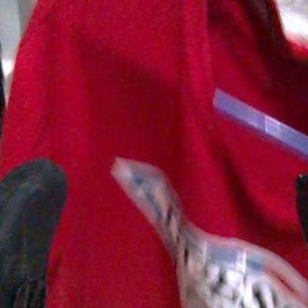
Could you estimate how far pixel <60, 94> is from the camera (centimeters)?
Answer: Roughly 24.2 centimeters.
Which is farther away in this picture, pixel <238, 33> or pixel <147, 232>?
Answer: Pixel <147, 232>.
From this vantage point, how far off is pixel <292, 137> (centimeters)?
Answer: Its depth is about 21.8 centimeters.
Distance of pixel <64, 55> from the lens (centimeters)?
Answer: About 23.1 centimeters.
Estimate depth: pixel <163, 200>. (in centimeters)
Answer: It's roughly 25.8 centimeters from the lens.
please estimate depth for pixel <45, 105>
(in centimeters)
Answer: About 24.5 centimeters.
